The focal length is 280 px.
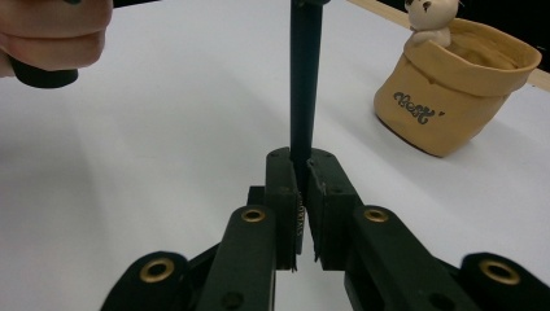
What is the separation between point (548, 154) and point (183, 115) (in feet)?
0.98

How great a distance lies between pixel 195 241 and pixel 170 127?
0.10m

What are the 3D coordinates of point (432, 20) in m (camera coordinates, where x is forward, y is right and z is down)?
(0.174, 0.098, -0.084)

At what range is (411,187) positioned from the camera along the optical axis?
19.7 centimetres

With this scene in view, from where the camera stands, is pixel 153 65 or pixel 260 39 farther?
pixel 260 39

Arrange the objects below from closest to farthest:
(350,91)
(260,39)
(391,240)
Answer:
(391,240), (350,91), (260,39)

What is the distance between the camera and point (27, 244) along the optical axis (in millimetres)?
157

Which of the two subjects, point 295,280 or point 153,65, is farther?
point 153,65

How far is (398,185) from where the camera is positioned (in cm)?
19.7

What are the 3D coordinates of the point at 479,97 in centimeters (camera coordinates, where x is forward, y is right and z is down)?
(17.7, 13.0, -3.6)

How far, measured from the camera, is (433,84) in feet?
0.62

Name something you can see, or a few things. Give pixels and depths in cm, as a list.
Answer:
- dark barrel (305, 83): 7.1 cm

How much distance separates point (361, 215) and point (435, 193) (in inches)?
6.09

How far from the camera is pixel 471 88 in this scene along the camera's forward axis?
6.81 inches

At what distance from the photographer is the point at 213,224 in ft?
0.56

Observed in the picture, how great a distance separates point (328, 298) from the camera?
0.14 meters

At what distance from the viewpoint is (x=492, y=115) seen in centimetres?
19.4

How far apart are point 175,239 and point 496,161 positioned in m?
0.24
